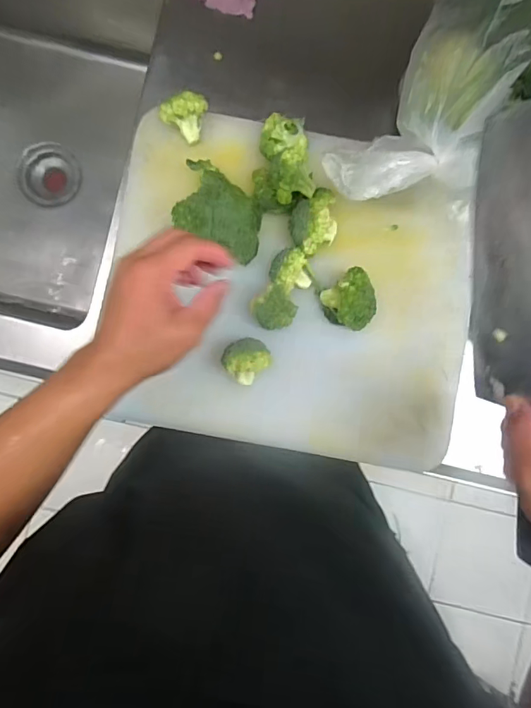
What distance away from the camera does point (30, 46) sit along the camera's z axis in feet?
2.718

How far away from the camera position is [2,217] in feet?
2.786

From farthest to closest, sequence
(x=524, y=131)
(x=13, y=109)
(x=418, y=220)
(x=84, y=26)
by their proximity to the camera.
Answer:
(x=84, y=26)
(x=13, y=109)
(x=418, y=220)
(x=524, y=131)

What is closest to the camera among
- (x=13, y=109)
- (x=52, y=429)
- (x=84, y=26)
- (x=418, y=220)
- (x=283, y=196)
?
(x=52, y=429)

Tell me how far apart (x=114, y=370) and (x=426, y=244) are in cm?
35.6

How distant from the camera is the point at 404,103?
1.258ft

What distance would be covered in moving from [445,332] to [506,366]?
6.22 inches

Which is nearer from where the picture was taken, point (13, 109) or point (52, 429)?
point (52, 429)

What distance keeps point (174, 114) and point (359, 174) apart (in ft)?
0.736

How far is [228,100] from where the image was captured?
0.519 meters

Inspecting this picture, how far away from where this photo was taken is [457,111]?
35.7 cm

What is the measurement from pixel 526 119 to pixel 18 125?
2.898 ft

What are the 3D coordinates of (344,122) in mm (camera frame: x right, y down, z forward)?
(85, -251, 496)

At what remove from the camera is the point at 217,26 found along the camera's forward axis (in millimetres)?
520

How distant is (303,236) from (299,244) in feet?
0.034

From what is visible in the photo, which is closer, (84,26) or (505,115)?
(505,115)

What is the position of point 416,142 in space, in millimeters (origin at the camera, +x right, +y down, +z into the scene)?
(126, -177, 382)

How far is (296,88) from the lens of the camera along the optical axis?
1.688 ft

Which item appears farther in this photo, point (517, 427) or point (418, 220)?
point (418, 220)

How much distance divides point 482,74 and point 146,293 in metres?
0.302

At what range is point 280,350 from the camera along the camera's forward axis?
486 mm

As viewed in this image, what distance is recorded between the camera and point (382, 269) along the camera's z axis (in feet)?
1.641

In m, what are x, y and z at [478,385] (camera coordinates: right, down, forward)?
(0.167, 0.025, 0.359)
